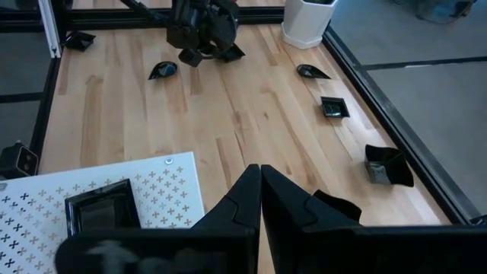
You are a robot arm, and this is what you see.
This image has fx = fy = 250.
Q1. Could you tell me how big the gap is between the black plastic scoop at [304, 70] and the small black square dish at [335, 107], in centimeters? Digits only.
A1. 8

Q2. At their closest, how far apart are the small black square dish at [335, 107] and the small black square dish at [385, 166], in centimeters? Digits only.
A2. 10

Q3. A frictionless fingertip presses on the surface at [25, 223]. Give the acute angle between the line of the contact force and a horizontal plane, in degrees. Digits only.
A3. 89

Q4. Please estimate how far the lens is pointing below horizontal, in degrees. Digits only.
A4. 54

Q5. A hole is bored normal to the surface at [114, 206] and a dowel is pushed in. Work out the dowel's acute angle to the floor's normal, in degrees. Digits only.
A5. 2

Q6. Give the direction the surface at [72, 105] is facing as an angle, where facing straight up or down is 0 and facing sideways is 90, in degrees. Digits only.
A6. 0

